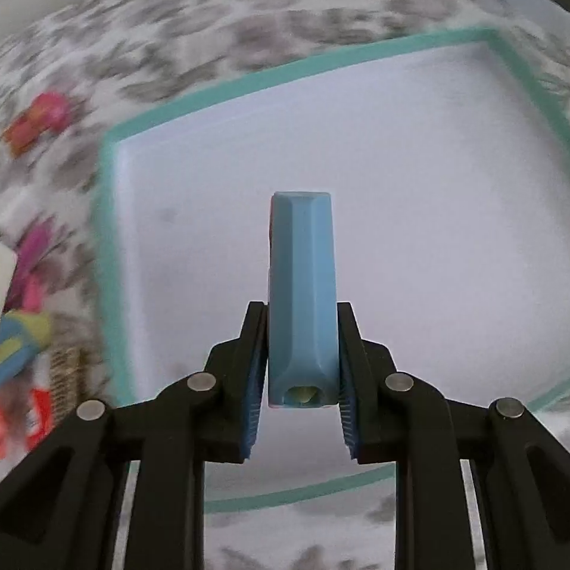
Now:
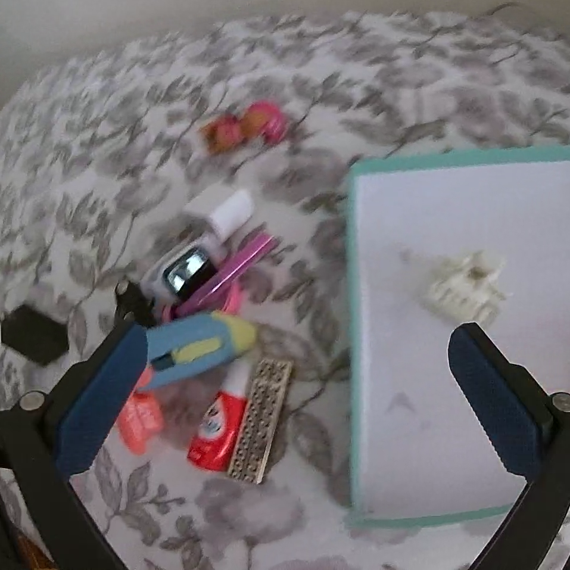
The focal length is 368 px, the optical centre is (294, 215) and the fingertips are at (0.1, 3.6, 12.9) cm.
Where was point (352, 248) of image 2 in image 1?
[106, 221]
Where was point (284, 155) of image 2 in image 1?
[68, 140]
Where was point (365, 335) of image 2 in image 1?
[133, 306]
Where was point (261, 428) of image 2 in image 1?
[65, 417]
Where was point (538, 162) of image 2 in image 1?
[320, 74]
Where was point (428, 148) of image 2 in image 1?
[191, 92]
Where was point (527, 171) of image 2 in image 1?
[306, 87]
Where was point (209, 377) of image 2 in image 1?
[25, 375]
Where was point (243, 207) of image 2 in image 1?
[27, 203]
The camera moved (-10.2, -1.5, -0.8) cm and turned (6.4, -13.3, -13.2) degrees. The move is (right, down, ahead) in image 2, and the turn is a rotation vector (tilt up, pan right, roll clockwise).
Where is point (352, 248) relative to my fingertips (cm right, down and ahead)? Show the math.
Match in image 1: (106, 221)
Lens distortion: too large to triangulate
Depth ~ 22.1 cm
Right of the camera = (x - centre x) * depth / focal length = (352 - 294) * 22.1 / 368 = 3.5 cm
Down from the camera = (y - centre y) * depth / focal length = (248 - 215) * 22.1 / 368 = 2.0 cm
From the fingertips = (right, down, depth) - fingertips = (3.5, 2.0, 22.1) - (0.1, 3.6, 12.9) = (3.4, -1.6, 9.2) cm
Between the fingers? no
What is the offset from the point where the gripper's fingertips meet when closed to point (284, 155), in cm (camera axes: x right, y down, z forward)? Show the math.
Match in image 1: (68, 140)
Lens distortion: too large to triangulate
Depth ~ 31.9 cm
Right of the camera = (x - centre x) * depth / focal length = (284 - 294) * 31.9 / 368 = -0.9 cm
Down from the camera = (y - centre y) * depth / focal length = (155 - 215) * 31.9 / 368 = -5.2 cm
From the fingertips = (right, down, depth) - fingertips = (-0.9, -5.2, 31.9) - (0.1, 3.6, 12.9) = (-1.0, -8.8, 19.0) cm
Between the fingers? no
